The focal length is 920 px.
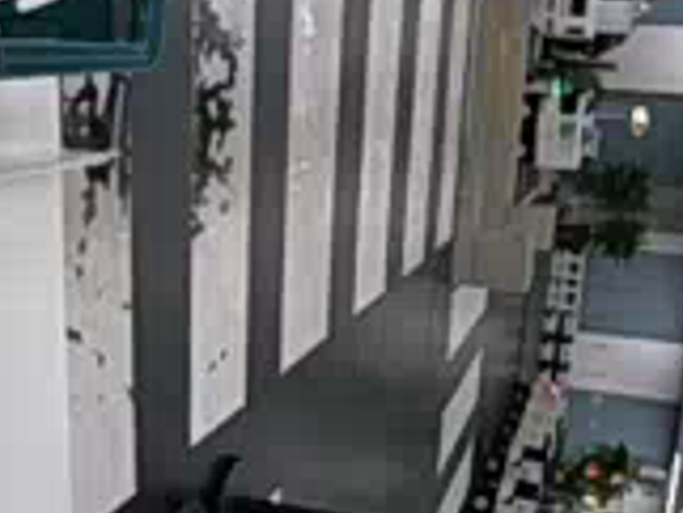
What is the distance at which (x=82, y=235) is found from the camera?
201.3 cm

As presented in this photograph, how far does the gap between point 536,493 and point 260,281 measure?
750.6 centimetres

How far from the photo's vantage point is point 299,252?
3402mm

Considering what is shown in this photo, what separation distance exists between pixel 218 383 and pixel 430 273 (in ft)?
10.770

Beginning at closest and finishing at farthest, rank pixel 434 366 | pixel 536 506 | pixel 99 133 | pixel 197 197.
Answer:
pixel 99 133
pixel 197 197
pixel 434 366
pixel 536 506

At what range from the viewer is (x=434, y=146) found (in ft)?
18.285

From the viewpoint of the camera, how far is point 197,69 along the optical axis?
2.482m

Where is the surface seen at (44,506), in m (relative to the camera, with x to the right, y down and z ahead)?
(-0.205, 0.173, 0.621)

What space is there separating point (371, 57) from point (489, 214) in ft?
11.089

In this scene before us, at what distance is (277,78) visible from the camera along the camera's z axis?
3045 millimetres

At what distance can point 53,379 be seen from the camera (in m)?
0.620

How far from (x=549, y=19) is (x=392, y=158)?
192.25 inches

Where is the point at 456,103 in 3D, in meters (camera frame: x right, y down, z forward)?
(0.744, -0.989, 6.129)

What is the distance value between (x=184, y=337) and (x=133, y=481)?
42.9 centimetres

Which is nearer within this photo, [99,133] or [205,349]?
[99,133]

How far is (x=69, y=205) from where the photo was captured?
1958 mm

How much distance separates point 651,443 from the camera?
14235mm

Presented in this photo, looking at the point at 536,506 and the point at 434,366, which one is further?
the point at 536,506

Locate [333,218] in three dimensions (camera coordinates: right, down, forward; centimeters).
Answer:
(-3.6, -15.0, 378.0)

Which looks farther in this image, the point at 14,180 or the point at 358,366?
the point at 358,366

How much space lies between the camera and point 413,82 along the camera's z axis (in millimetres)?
4896

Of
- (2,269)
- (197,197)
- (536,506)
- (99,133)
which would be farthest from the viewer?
(536,506)

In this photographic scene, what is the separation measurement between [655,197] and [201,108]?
41.678 ft
